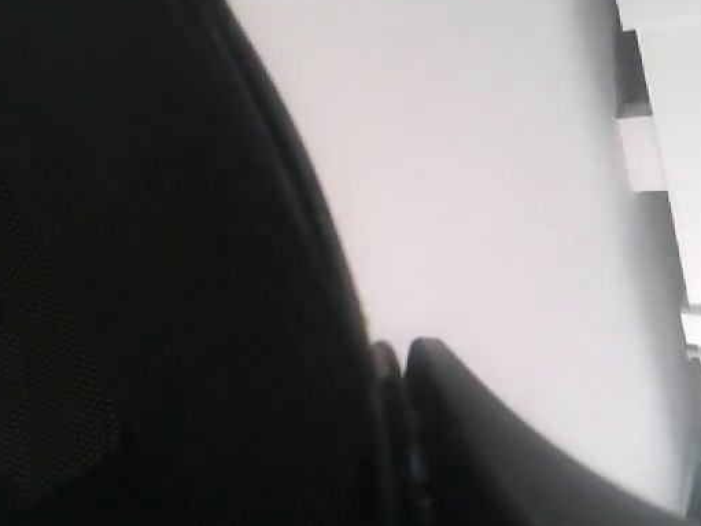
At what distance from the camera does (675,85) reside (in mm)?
2312

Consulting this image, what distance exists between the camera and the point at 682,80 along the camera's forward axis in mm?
2292

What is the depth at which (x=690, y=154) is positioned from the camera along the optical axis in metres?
2.429

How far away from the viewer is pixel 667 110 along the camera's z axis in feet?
7.800
